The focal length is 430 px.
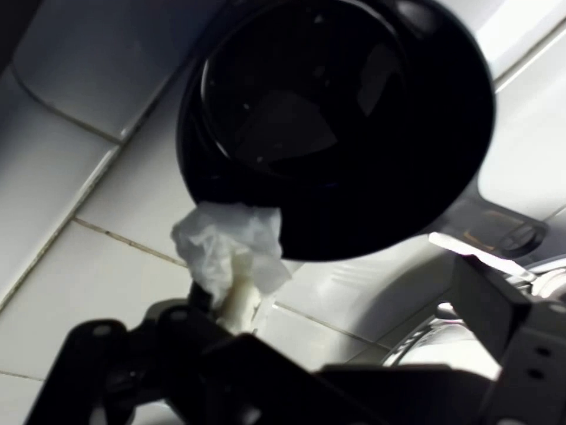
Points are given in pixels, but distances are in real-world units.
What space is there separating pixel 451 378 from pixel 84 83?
0.14m

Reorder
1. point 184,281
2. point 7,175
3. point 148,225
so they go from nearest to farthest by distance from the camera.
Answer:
point 7,175 → point 148,225 → point 184,281

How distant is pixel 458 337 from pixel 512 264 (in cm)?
5.4

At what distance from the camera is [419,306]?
29.0cm

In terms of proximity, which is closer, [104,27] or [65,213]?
[104,27]

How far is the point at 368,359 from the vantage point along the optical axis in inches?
12.67

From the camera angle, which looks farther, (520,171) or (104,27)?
(520,171)

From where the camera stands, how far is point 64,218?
0.17 meters

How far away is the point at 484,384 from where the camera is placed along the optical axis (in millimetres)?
92

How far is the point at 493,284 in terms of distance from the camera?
0.14 meters

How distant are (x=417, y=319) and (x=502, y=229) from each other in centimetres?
12.1

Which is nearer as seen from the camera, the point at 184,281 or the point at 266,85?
the point at 266,85

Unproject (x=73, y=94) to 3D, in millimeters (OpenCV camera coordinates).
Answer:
(-69, -39, 140)

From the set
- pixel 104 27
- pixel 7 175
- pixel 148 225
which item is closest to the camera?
pixel 104 27

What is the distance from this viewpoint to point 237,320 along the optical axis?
0.14 m

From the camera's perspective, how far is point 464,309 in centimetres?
15.5

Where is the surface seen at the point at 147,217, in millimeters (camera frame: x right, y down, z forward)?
(-58, 2, 182)

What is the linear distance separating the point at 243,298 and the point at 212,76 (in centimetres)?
7.6

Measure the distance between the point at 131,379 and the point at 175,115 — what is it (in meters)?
0.09

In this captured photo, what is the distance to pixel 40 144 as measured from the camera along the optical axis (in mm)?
147

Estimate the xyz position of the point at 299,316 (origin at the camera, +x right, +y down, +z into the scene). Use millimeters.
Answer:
(10, 62, 261)

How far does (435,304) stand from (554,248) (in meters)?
0.08

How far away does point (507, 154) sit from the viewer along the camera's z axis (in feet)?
0.71
